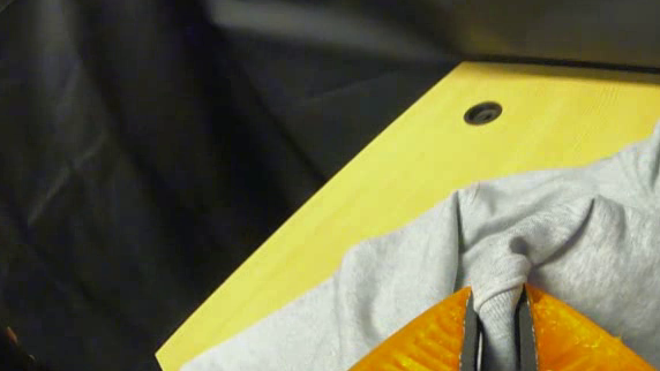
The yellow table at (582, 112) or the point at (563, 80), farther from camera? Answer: point at (563, 80)
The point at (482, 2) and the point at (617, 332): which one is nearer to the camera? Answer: point at (617, 332)
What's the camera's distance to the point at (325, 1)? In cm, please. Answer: 50.9
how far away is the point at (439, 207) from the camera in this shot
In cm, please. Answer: 34.2
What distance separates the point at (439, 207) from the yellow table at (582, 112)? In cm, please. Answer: 22.0
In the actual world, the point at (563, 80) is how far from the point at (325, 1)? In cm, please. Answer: 38.2
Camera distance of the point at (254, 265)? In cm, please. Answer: 44.3
